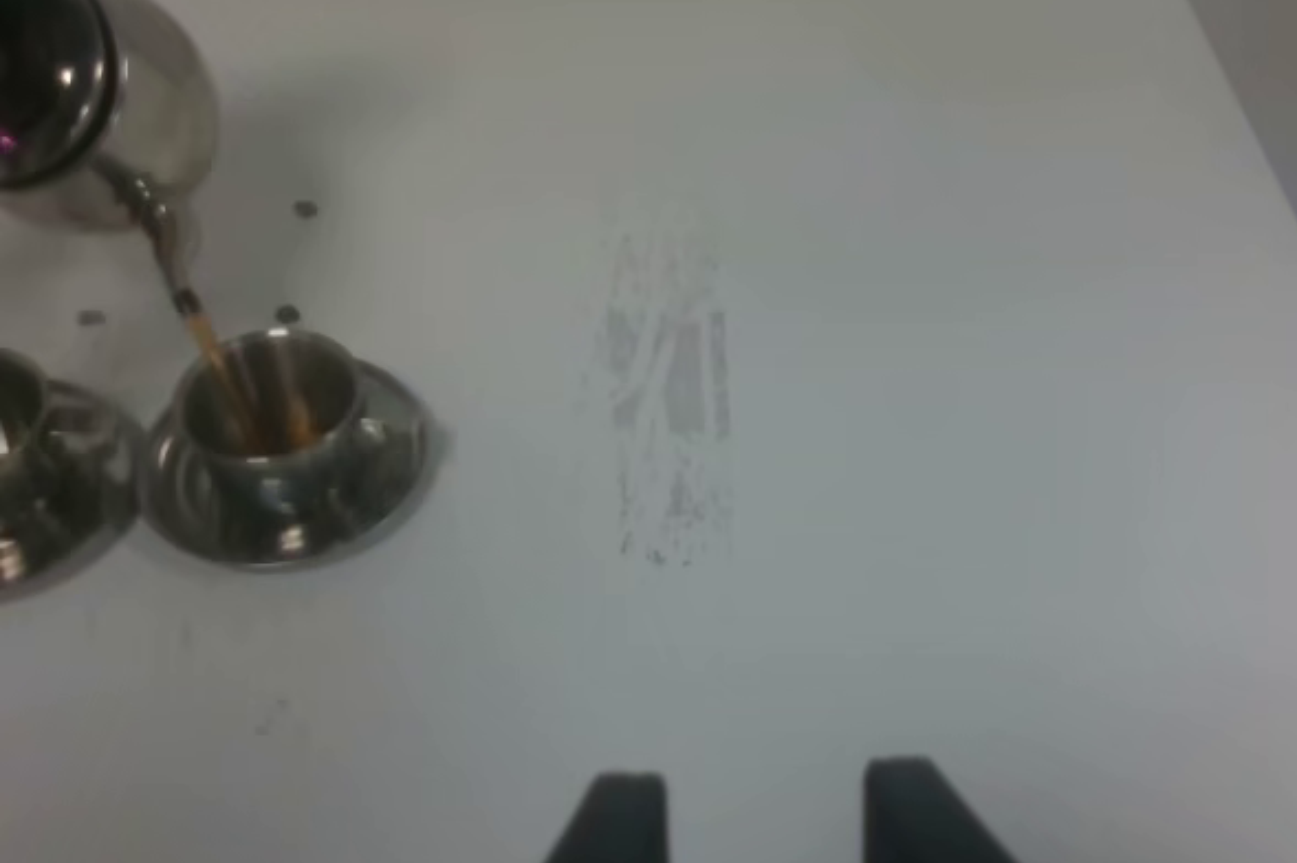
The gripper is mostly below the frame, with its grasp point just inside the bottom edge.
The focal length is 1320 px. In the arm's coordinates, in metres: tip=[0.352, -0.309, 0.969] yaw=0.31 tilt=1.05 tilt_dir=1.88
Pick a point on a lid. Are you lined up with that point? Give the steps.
Lid: pixel (51, 20)
Going straight down, the gripper lands: below the picture
Gap right in the picture: about -0.181 m
Gap up in the picture: about 0.277 m
Picture right, in the arm's axes = (cos(yaw), sin(yaw)) = (cos(0.31), sin(0.31)) = (0.952, 0.305)
Picture up, in the arm's axes = (-sin(yaw), cos(yaw)) = (-0.305, 0.952)
Move = gap right * picture right + gap up * picture up = -0.181 * (0.952, 0.305) + 0.277 * (-0.305, 0.952) = (-0.257, 0.208) m
Target = tip + move = (0.352, -0.309) + (-0.257, 0.208) = (0.095, -0.101) m
Length of the move = sqrt((-0.257)^2 + 0.208^2) = 0.331 m
Lined up (within 0.02 m)? 0.331 >= 0.02, so no
